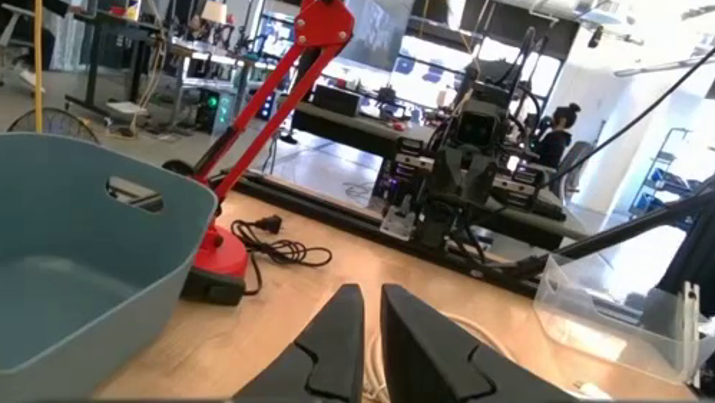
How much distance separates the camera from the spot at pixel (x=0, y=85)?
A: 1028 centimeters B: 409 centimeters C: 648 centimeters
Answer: B: 409 centimeters
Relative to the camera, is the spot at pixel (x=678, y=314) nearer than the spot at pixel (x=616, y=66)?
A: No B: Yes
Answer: B: Yes
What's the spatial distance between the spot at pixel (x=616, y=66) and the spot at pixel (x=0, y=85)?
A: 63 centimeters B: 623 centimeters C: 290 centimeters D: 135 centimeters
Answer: B: 623 centimeters
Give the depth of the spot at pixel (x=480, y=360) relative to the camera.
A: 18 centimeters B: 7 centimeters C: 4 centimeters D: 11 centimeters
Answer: B: 7 centimeters
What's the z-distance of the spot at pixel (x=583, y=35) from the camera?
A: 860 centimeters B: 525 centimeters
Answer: B: 525 centimeters
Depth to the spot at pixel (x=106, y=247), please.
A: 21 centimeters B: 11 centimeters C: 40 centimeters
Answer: C: 40 centimeters
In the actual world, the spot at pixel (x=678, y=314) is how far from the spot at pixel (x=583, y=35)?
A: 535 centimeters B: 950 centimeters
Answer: A: 535 centimeters
